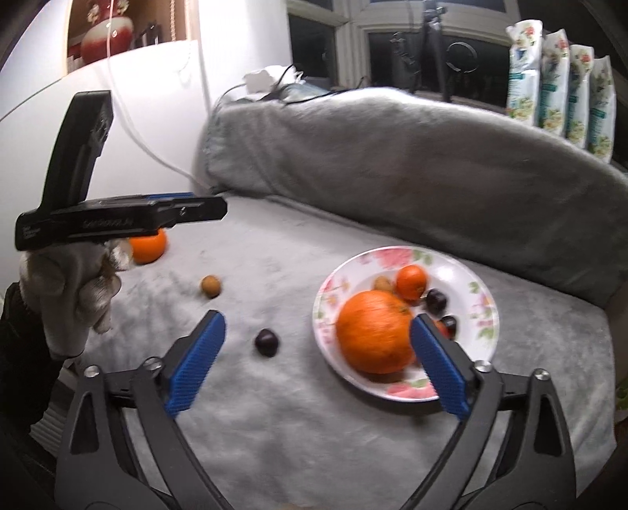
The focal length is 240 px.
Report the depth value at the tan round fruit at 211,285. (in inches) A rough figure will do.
Somewhere near 11in.

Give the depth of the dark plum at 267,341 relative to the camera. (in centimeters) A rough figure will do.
21cm, roughly.

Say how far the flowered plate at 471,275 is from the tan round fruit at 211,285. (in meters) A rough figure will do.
About 0.30m, straight-line.

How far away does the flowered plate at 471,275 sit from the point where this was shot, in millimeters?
221mm or so.

